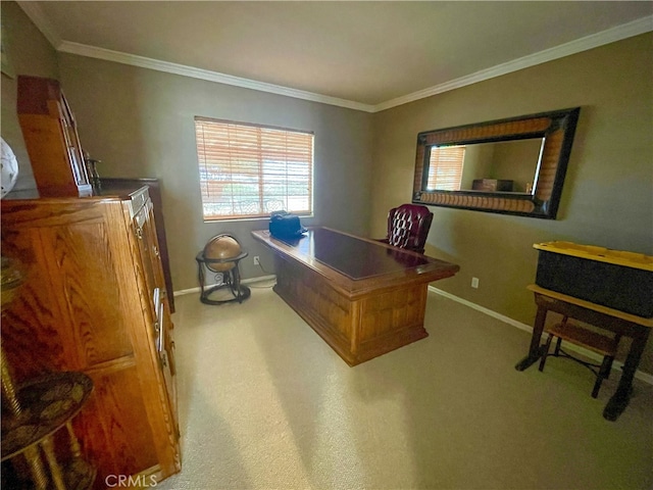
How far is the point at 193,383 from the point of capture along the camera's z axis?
1807 mm

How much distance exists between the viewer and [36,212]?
2.68 ft

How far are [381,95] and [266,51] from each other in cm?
171

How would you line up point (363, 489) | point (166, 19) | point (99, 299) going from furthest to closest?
1. point (166, 19)
2. point (363, 489)
3. point (99, 299)

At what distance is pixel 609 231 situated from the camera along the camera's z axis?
6.57 feet

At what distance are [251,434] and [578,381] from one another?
2.27m

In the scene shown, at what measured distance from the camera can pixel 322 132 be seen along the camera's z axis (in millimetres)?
3656

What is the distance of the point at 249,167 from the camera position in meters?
3.29

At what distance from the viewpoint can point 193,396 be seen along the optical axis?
170 centimetres

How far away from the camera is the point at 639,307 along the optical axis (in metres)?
1.49

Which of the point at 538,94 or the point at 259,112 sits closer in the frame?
the point at 538,94

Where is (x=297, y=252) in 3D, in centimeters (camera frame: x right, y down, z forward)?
(-27, 7, 237)

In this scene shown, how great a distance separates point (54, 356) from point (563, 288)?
274 centimetres

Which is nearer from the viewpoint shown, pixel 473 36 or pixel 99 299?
pixel 99 299

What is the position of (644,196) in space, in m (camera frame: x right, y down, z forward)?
(2.28, -0.35, 1.85)

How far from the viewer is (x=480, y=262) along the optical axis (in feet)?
9.42

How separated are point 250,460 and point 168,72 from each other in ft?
11.3

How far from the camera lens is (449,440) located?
56.1 inches

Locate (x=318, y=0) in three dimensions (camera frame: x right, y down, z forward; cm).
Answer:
(-5, -156, 165)

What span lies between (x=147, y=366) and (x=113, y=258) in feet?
1.57

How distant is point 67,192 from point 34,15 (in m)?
1.79

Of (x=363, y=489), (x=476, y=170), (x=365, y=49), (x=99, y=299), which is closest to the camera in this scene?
(x=99, y=299)

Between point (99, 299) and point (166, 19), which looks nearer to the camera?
point (99, 299)
